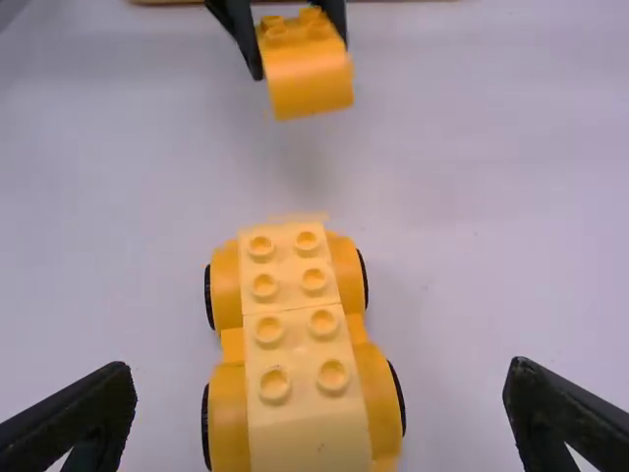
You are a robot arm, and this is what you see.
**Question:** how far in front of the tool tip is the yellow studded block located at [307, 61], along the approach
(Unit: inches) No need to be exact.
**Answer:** 4

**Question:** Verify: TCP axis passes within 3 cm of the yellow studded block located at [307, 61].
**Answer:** no

